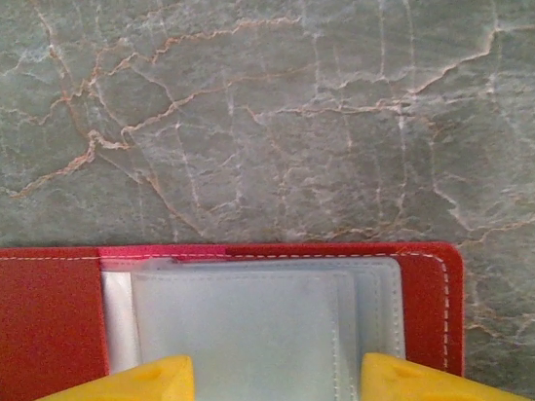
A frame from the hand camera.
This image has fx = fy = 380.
How far should the end effector advance along its axis to be level with the red wallet at (33, 297)?
3.4 cm
What forward advance puts the fingertips level with the card holder at (269, 344)?
0.8 cm
Does the end effector have to travel left to line up with the red wallet at (33, 297)? Yes or no?
yes
What would it take, sideways and vertically, for the arm to point at the card holder at (269, 344)?
left: 0.2 cm, then up: 0.2 cm
